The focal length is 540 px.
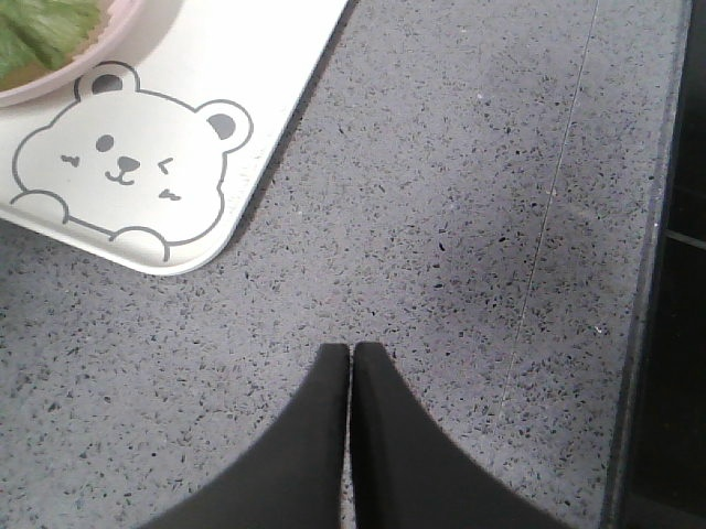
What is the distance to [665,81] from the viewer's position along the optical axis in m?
0.34

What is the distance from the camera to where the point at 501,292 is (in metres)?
0.28

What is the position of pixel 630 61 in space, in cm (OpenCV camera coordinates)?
(17.6, -11.7, 34.8)

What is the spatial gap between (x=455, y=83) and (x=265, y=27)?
12.1cm

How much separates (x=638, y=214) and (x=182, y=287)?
24.9 cm

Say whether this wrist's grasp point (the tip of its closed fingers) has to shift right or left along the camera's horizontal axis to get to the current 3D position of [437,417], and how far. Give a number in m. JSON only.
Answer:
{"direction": "right", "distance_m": 0.040}

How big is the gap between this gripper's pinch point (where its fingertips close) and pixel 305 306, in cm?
15.4

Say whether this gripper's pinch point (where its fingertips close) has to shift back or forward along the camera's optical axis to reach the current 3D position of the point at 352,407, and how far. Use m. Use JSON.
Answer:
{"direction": "back", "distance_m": 0.022}

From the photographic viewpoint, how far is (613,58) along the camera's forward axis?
34.8cm

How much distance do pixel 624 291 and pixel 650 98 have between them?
132mm

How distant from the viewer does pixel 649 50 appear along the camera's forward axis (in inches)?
13.89

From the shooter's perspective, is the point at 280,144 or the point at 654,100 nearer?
the point at 280,144

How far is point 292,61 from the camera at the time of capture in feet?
1.07

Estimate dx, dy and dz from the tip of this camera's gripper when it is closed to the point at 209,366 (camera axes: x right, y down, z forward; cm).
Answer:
(-6.8, 2.8, 13.8)

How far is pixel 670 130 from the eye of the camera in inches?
12.91

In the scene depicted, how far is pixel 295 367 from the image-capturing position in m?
0.26

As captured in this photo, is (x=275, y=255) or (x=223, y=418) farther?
(x=275, y=255)

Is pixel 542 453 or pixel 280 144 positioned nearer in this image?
pixel 542 453

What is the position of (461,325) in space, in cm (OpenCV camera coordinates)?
(5.5, 4.1, 27.4)

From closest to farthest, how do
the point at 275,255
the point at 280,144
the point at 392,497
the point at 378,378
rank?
the point at 392,497 < the point at 378,378 < the point at 275,255 < the point at 280,144

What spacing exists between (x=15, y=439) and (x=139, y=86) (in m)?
0.19

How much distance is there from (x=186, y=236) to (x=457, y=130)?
0.16 meters

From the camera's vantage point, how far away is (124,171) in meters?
0.29

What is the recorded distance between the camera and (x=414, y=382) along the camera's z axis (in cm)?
26.2

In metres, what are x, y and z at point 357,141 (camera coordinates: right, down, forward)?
(0.003, -0.059, 0.311)

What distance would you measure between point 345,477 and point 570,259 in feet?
0.76

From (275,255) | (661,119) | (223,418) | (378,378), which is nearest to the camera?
(378,378)
